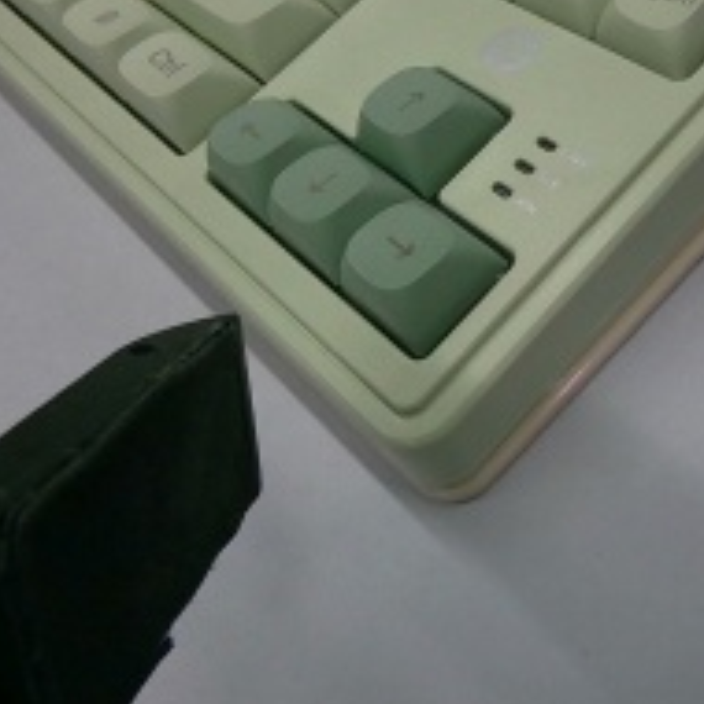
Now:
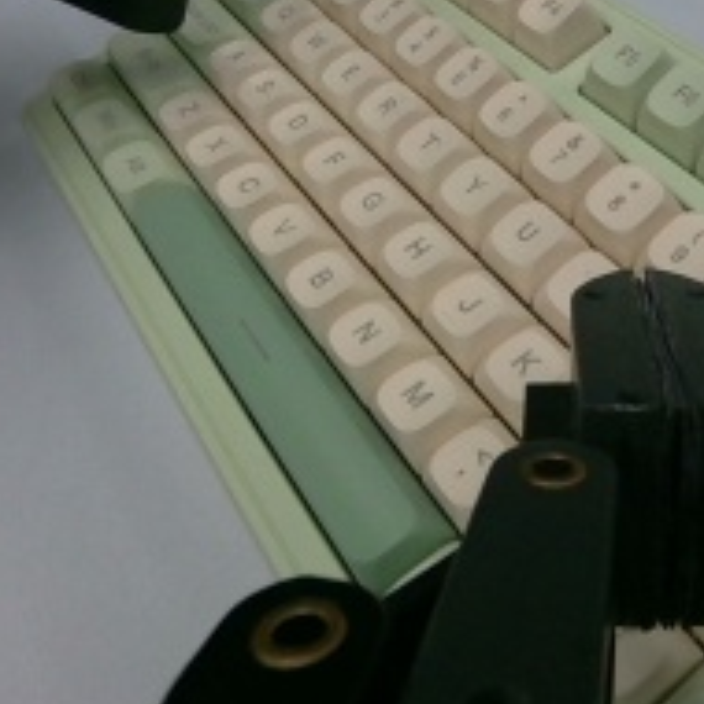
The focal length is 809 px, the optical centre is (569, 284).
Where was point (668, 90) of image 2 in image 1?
out of view
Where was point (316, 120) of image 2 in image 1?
out of view
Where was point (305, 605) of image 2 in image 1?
on the gripper
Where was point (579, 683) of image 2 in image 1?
on the gripper
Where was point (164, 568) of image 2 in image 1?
out of view
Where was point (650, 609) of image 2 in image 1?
on the gripper
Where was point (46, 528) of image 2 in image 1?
out of view
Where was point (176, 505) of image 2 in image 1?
out of view
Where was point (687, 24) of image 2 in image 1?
out of view
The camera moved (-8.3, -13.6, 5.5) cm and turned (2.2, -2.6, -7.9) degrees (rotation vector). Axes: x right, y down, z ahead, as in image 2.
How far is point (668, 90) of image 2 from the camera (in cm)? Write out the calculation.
In image 1: out of view, so can't triangulate
Estimated depth ≈ 17.5 cm
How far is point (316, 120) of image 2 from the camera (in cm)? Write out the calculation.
In image 1: out of view, so can't triangulate
Estimated depth ≈ 19.9 cm
